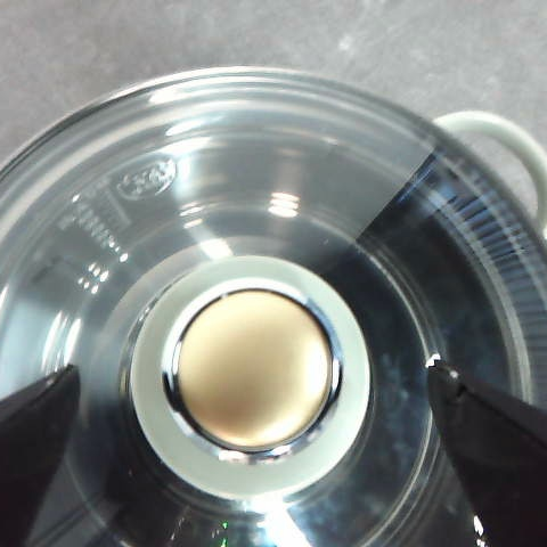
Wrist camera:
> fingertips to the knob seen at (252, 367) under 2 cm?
Yes
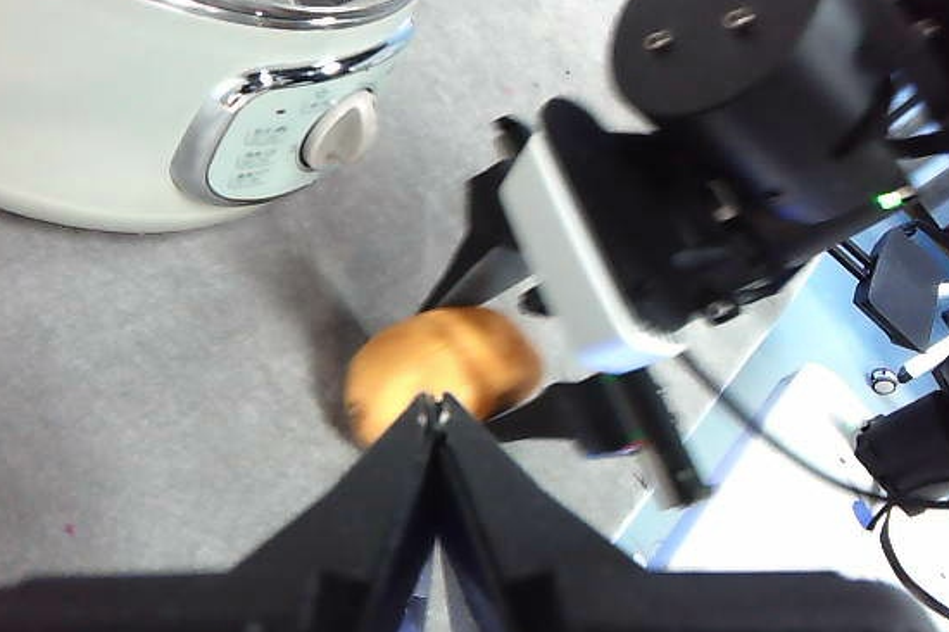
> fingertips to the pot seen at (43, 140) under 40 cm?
Yes
